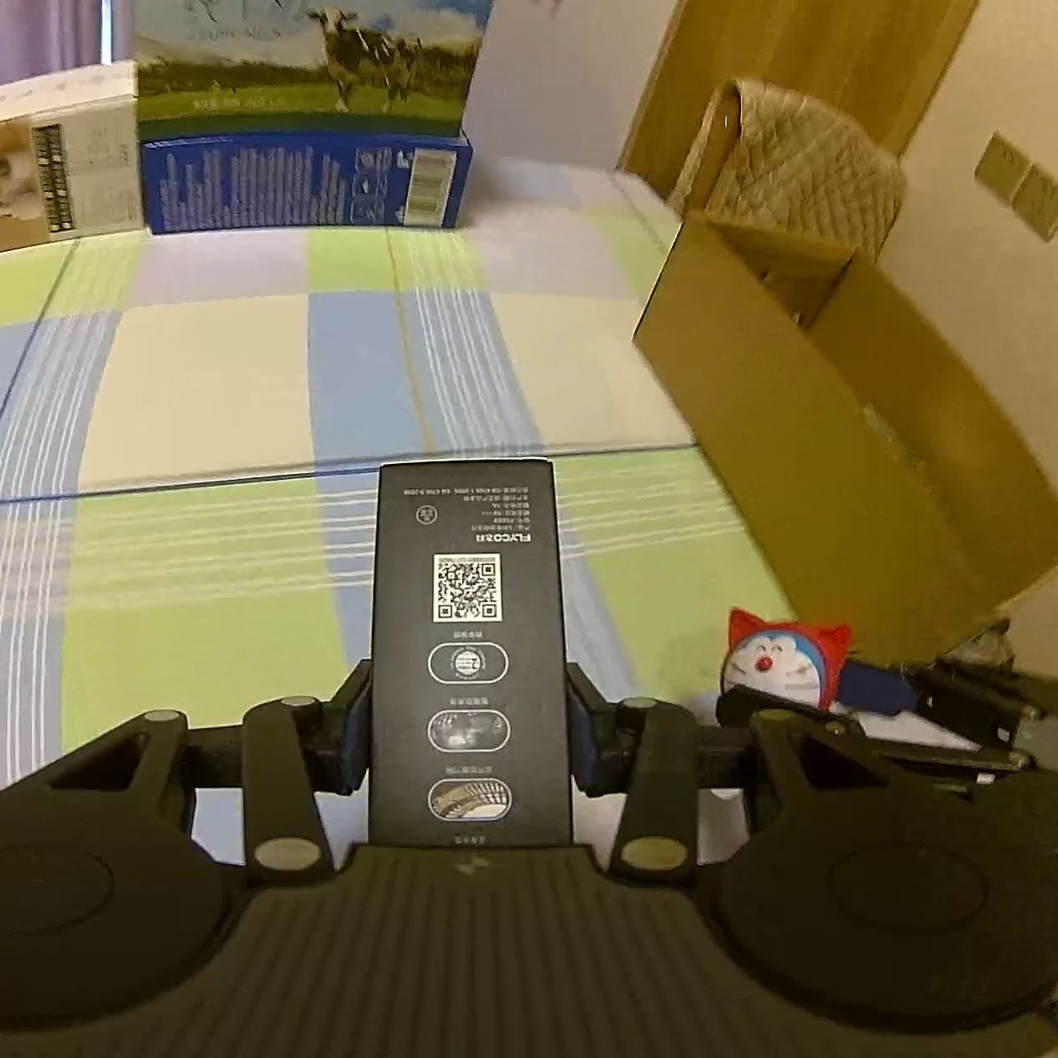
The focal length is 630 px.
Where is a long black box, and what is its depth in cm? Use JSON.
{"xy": [468, 607], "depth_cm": 13.6}
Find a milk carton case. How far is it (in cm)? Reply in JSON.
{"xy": [226, 61], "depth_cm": 35.2}
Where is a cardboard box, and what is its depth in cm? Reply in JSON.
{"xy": [263, 179], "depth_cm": 44.8}
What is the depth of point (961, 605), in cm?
24.3
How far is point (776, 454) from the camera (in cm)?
36.3
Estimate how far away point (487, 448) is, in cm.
39.6
